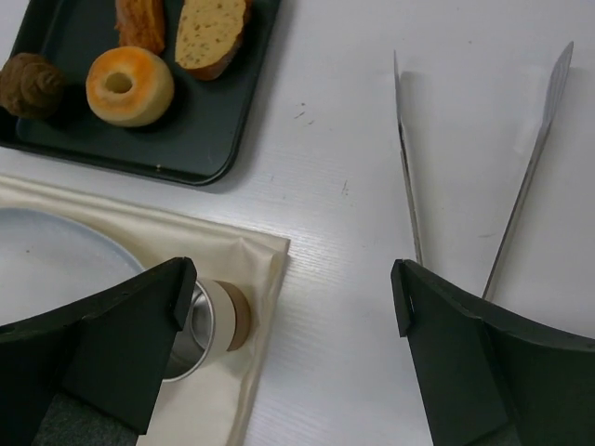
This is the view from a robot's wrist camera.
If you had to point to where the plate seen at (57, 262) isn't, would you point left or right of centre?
right
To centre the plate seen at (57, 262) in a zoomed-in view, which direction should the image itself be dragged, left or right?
right
